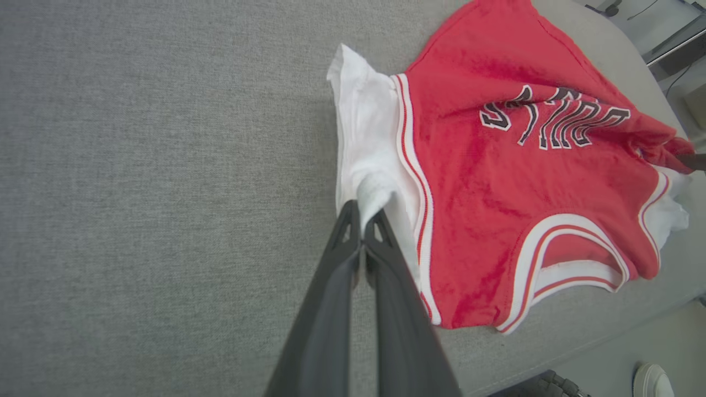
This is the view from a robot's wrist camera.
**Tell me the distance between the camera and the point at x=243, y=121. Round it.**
approx. 16 centimetres

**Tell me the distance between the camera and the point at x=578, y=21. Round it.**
approx. 39 centimetres

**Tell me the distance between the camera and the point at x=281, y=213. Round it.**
approx. 16 centimetres

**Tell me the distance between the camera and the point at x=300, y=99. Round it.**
approx. 18 centimetres

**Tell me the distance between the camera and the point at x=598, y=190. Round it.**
approx. 25 centimetres

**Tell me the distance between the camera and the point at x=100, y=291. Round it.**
approx. 12 centimetres

